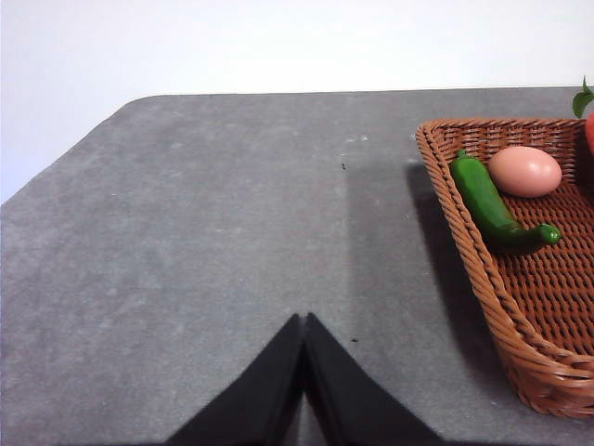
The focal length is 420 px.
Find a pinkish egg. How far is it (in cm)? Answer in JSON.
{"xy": [522, 171], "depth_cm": 35.9}
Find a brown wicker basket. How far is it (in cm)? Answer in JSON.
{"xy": [535, 296], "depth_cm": 27.6}
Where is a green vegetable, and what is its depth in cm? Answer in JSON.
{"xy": [504, 234], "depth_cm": 29.5}
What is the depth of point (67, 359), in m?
0.262
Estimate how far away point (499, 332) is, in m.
0.192
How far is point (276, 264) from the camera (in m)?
0.334
